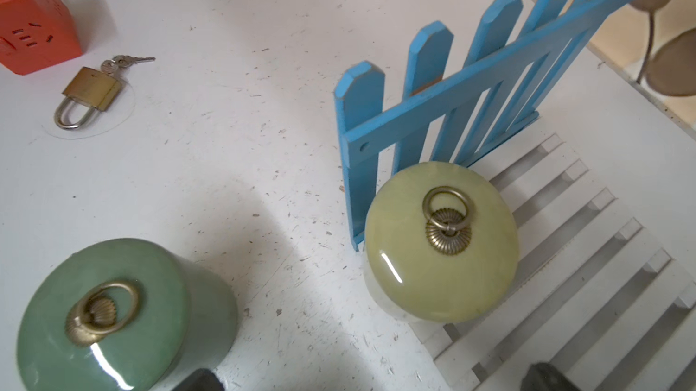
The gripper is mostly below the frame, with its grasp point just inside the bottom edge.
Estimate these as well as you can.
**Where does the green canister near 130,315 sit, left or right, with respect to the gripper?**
left

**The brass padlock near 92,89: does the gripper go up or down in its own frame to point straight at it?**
up

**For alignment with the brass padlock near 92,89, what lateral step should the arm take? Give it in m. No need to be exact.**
left: 0.25 m

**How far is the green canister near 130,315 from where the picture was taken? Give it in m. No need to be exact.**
0.15 m

